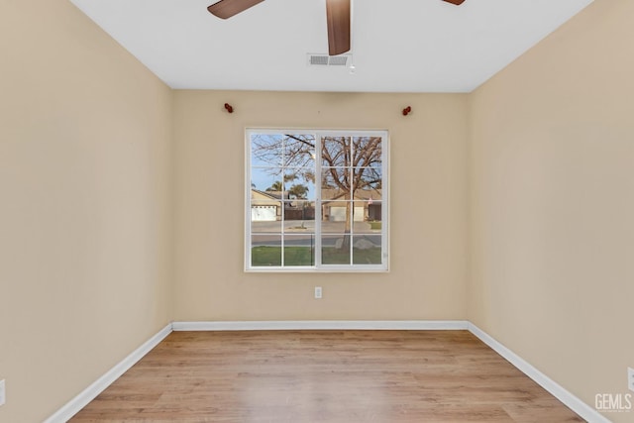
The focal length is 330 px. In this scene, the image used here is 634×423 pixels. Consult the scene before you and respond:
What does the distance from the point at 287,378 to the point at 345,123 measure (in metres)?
2.42

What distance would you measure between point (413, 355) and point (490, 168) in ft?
5.92

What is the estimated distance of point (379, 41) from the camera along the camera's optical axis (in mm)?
2402

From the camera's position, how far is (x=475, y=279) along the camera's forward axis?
3.32 metres

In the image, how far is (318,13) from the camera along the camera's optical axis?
209 cm

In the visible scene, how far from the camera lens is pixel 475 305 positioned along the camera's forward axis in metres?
3.32

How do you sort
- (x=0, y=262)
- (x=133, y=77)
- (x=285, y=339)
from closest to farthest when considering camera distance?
(x=0, y=262) < (x=133, y=77) < (x=285, y=339)

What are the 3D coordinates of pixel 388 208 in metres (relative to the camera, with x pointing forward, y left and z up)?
(3.47, -0.75, 0.03)

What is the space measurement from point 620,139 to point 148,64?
3.35 metres

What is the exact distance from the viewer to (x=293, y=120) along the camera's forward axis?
3.43m

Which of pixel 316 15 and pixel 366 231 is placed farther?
pixel 366 231

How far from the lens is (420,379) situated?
8.04 ft

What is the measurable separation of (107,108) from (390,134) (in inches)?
98.8

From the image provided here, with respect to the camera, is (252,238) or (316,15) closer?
(316,15)

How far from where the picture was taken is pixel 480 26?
2.23 metres

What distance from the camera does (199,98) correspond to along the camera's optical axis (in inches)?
134

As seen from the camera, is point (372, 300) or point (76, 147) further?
point (372, 300)

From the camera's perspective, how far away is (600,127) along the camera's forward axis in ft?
6.28

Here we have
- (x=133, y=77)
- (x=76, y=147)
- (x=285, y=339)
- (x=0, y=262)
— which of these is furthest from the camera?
(x=285, y=339)

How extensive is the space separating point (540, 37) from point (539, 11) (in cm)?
35

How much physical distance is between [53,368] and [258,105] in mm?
2649

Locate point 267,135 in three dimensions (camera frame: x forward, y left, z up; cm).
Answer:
(350, 51, 80)

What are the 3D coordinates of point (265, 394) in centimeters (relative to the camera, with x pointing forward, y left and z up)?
(225, 34, -123)
